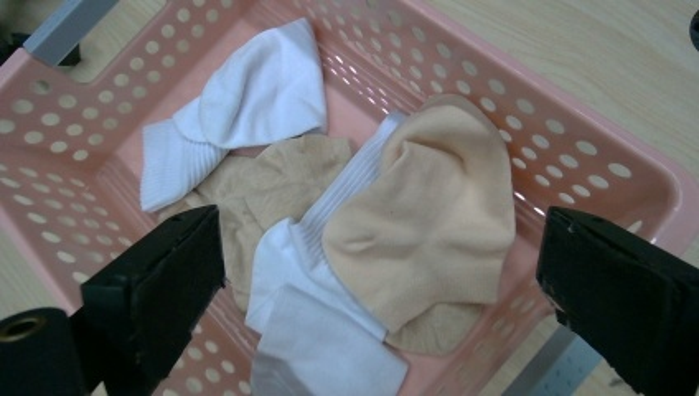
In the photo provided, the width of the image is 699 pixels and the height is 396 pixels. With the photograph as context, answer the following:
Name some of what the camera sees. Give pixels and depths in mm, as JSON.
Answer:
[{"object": "tan sock", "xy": [429, 216], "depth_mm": 190}, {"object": "white ribbed sock", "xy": [319, 330], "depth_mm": 199}]

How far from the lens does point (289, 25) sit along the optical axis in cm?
24.5

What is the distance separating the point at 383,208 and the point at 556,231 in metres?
0.11

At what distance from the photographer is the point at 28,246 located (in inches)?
6.59

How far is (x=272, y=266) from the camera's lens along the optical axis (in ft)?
0.67

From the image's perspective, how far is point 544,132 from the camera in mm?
159

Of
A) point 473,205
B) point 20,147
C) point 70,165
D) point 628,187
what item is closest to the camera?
point 628,187

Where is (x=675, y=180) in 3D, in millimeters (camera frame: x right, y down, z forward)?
(116, -6, 127)

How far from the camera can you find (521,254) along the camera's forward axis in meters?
0.20

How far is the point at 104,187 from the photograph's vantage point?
0.856 feet

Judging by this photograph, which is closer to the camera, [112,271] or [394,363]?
[112,271]

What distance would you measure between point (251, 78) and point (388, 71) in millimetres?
91

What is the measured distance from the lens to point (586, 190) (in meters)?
0.17

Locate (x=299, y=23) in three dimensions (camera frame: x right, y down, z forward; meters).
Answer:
(-0.034, -0.118, 0.244)

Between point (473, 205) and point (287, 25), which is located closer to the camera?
point (473, 205)

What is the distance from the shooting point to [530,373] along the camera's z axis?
0.13 meters

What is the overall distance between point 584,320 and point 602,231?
0.02 m

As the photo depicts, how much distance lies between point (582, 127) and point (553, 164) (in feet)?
0.11
